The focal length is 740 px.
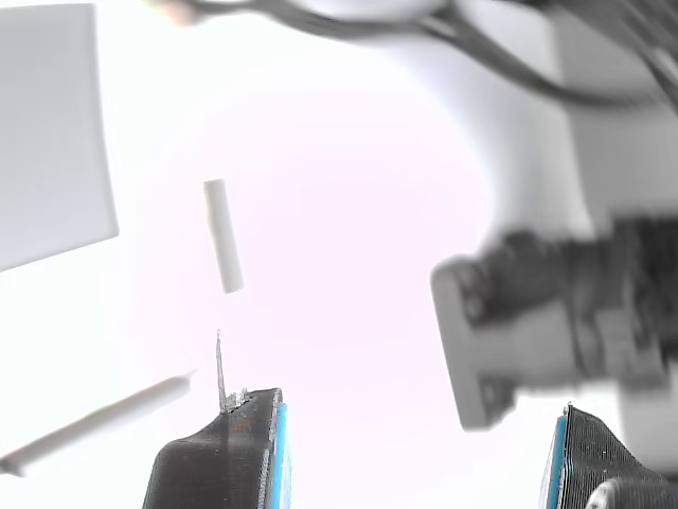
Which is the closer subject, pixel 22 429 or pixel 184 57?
pixel 22 429

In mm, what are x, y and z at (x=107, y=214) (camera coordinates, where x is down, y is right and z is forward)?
(-24, -102, 291)

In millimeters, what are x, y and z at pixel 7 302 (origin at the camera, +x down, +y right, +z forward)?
(12, -131, 250)

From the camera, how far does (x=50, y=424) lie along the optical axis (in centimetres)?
25.3

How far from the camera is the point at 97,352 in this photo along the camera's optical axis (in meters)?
0.278

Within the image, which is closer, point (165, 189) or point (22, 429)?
point (22, 429)

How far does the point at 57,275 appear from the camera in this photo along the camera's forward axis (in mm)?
269

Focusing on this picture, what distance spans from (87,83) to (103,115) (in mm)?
17

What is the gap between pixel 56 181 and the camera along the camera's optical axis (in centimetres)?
27.4

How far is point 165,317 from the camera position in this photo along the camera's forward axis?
306mm

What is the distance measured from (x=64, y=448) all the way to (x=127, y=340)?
0.195ft

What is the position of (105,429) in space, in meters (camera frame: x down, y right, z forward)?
(0.061, -0.095, 0.262)

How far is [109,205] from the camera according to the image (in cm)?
29.3

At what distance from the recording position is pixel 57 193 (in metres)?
0.274

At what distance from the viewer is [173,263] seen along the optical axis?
12.32 inches

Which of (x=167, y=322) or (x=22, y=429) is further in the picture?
(x=167, y=322)

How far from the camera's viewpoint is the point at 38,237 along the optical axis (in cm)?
26.5

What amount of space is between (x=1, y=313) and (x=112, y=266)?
5.7 centimetres

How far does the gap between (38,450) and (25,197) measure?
99 millimetres

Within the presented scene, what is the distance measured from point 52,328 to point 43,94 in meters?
0.098
